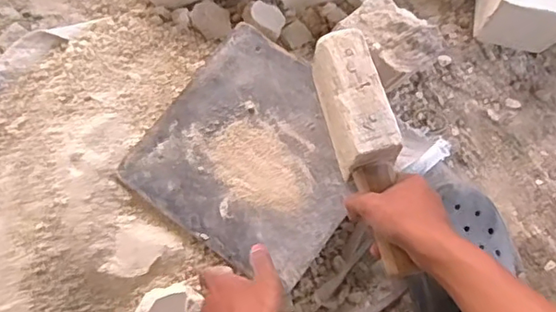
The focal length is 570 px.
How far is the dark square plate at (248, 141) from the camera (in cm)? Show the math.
Endpoints: (178, 97), (342, 221)
Physical span ≈ 23.9 cm
Apparent span = √((342 − 178)² + (221 − 97)²) = 206 px
Distance from the camera = focal length × physical span / apparent span = 570 × 23.9 / 206 = 66.1 cm
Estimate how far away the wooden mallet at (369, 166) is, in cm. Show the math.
Endpoints: (334, 30), (406, 275)
Physical span ≈ 26.5 cm
Apparent span = √((406 − 334)² + (275 − 30)²) = 255 px
Distance from the camera = focal length × physical span / apparent span = 570 × 26.5 / 255 = 59.2 cm
